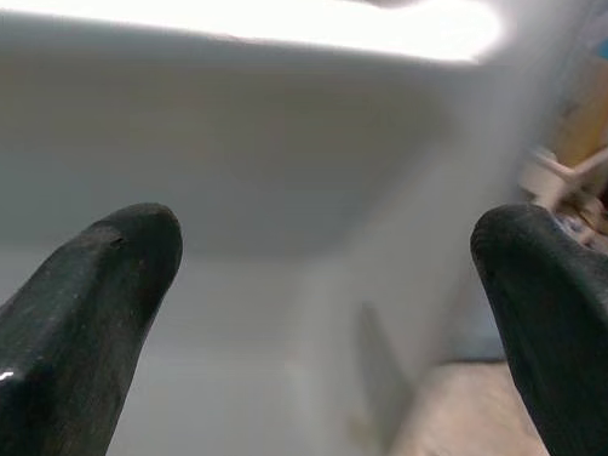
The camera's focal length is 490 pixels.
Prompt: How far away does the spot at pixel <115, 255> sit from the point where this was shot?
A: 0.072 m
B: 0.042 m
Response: A

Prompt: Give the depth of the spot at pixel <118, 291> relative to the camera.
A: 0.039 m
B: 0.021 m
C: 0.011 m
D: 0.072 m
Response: D

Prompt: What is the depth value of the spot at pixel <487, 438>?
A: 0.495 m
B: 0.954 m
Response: B

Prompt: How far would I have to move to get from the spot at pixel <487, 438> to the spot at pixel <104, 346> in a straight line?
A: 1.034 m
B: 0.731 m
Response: A

